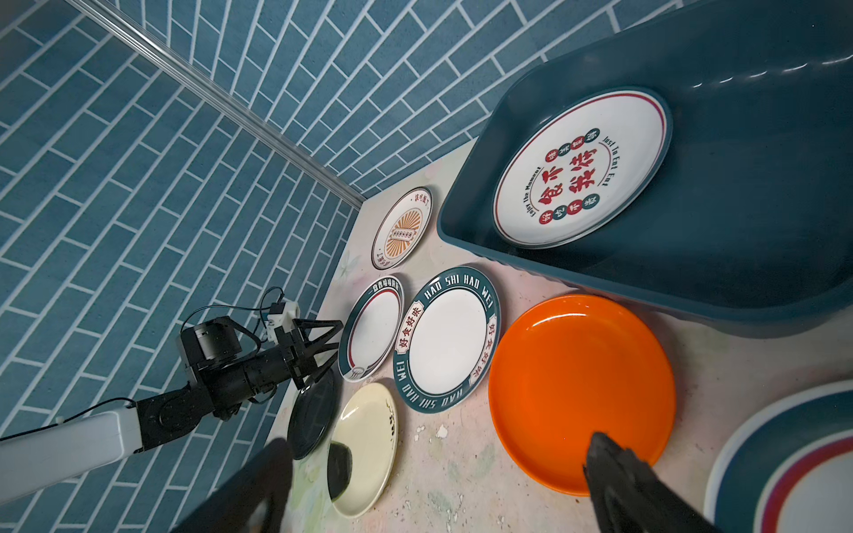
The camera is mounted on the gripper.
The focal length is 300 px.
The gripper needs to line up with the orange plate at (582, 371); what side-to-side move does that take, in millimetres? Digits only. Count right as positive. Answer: 131
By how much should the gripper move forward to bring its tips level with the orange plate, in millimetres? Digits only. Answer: 135
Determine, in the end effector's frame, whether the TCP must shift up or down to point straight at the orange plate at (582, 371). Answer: down
